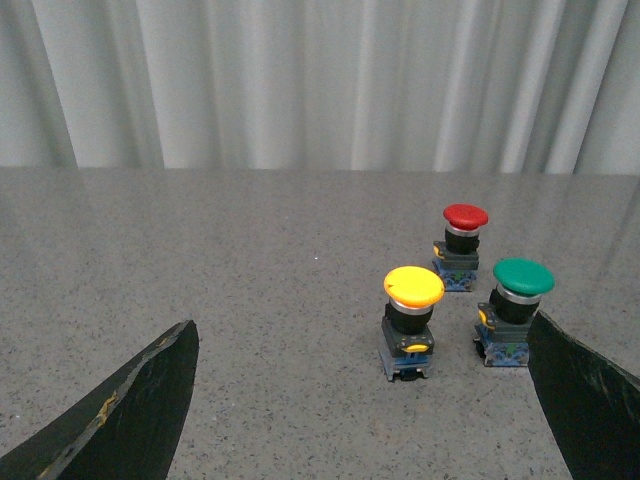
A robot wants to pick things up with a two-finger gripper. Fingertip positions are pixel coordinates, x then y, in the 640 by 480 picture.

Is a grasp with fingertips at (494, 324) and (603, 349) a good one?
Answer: No

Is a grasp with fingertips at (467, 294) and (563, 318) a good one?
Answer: Yes

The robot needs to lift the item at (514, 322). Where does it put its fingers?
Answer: [[470, 293], [560, 321]]

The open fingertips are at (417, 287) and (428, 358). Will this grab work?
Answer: Yes

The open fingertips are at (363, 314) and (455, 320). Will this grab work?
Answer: Yes

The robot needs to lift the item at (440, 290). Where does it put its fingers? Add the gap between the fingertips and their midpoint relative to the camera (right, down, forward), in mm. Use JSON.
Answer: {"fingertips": [[365, 311], [453, 327]], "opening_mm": 60, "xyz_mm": [61, 50, 273]}

